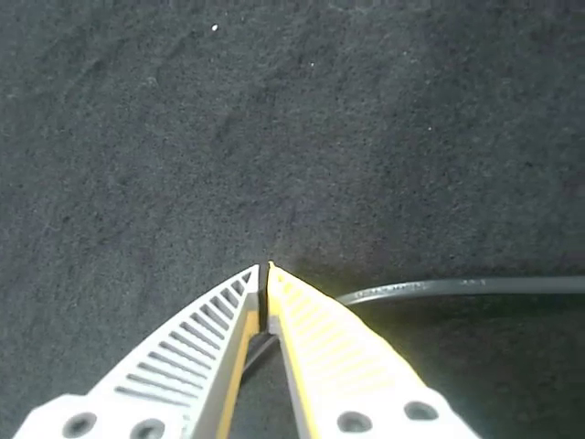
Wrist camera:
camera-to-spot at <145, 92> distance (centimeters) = 15.0
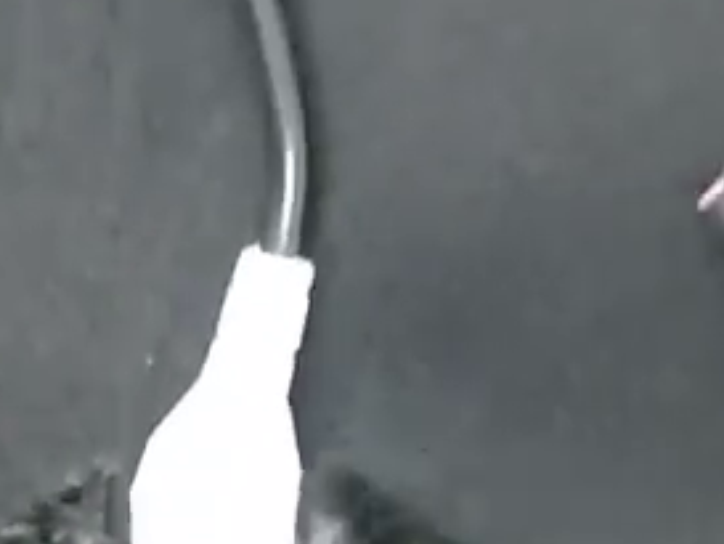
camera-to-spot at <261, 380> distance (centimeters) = 14.8
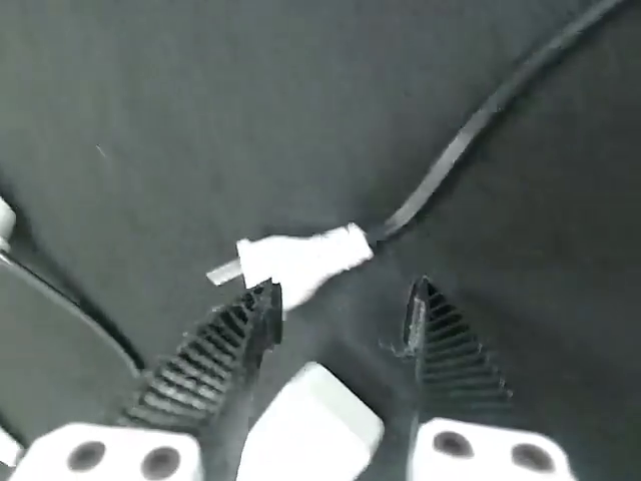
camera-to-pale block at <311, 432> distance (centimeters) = 14.1
